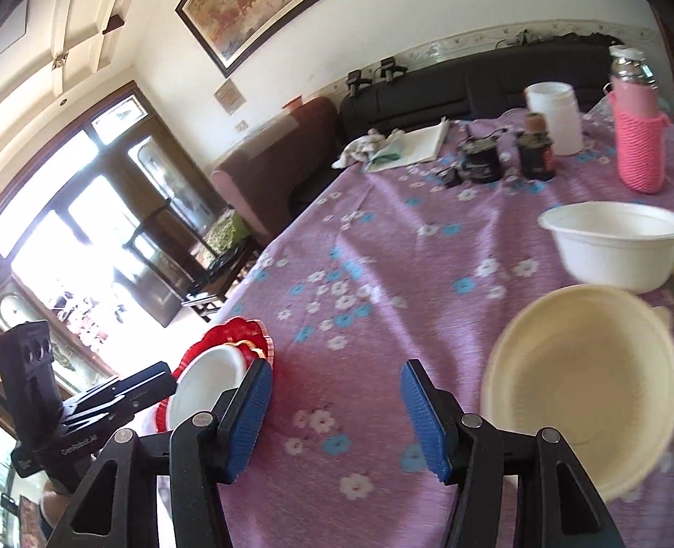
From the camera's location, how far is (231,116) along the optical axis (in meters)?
2.287

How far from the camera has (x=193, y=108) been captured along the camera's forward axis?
2.360m

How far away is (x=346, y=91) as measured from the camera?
1.657 metres

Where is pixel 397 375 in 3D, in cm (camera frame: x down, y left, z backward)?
(8.9, -5.4, -23.5)

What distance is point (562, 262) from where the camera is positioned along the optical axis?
0.692ft

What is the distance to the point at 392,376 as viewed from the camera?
0.237 m

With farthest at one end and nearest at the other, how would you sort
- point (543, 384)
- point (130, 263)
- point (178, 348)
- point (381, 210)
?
point (130, 263), point (178, 348), point (381, 210), point (543, 384)

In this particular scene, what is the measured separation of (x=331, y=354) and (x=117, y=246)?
3.118 meters

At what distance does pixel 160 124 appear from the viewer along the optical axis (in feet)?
8.474

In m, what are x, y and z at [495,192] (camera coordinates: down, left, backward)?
(-0.113, -0.216, -0.333)

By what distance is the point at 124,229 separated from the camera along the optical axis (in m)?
2.391

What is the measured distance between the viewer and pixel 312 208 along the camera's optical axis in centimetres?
59.4

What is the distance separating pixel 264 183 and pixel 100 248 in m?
2.227

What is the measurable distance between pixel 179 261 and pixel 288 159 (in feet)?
2.894

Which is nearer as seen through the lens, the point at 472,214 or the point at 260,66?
the point at 472,214

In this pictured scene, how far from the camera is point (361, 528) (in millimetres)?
144

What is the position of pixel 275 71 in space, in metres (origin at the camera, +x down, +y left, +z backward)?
(-1.554, 0.461, -1.731)

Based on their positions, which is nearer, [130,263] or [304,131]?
[304,131]

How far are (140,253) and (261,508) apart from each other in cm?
159.0

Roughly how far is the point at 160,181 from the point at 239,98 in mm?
1417

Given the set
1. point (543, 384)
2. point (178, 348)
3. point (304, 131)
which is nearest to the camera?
point (543, 384)

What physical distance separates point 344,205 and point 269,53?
1926mm

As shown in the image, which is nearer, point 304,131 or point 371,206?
point 371,206
